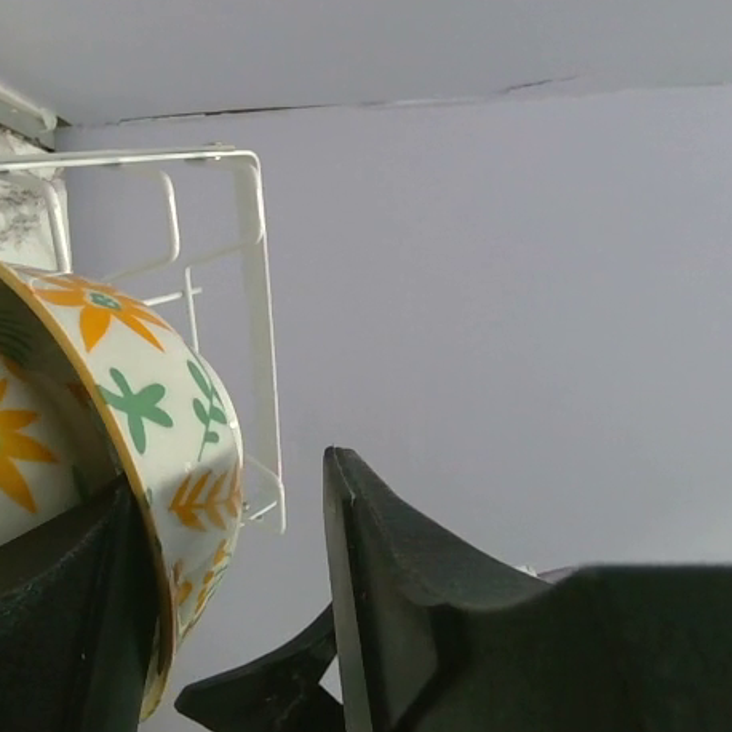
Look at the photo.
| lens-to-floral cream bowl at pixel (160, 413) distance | 5 in. |
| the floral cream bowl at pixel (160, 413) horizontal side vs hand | Left. |
